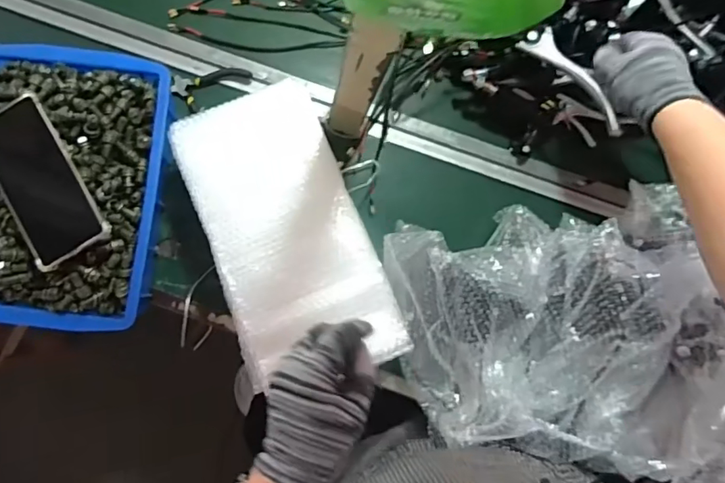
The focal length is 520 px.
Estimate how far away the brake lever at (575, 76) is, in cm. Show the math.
Edge pixels: (519, 40), (620, 134)
Physical size ≈ 14.3 cm
Size in the image = √((620 − 519)² + (134 − 40)²) = 138 px
Depth = focal length × physical size ÷ size in the image = 520 × 14.3 ÷ 138 = 53.9 cm
